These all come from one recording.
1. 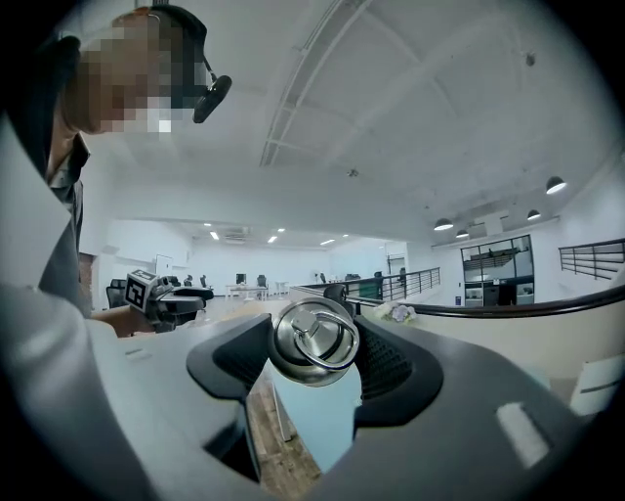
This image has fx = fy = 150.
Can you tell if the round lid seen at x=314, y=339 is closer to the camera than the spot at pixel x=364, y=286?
yes
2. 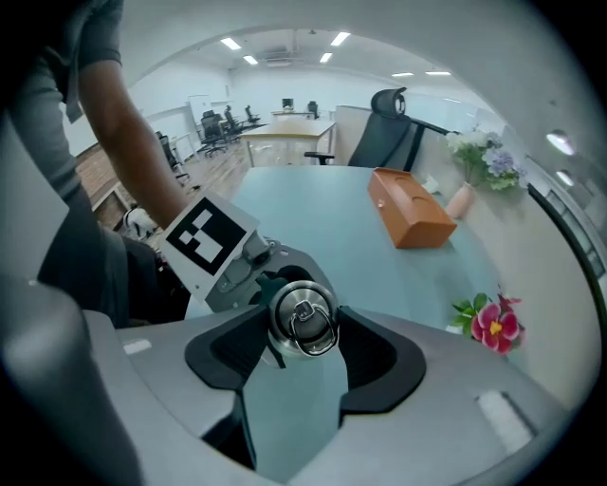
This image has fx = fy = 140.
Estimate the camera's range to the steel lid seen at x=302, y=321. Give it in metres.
0.09 m
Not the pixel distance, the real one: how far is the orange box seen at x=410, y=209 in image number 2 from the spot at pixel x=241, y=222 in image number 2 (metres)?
0.34 m
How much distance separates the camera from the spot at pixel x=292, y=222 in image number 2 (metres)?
0.35 m
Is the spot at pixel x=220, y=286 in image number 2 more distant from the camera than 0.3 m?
no
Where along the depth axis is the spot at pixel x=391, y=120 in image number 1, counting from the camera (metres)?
1.83 m
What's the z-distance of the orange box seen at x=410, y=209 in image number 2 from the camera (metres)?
0.28 m
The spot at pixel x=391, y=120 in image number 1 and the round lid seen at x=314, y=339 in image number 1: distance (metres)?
3.02 m
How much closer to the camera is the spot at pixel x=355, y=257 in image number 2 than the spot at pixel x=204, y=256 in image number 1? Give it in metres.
5.10 m
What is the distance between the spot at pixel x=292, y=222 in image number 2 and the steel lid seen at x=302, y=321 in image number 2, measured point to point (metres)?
0.28 m
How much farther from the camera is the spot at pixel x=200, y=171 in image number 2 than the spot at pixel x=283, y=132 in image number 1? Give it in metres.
0.68 m
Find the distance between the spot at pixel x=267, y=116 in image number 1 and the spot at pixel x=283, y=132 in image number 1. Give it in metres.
0.34 m
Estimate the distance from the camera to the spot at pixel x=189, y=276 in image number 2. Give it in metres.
0.10 m
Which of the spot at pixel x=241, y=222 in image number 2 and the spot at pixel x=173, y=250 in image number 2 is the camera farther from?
the spot at pixel x=241, y=222 in image number 2
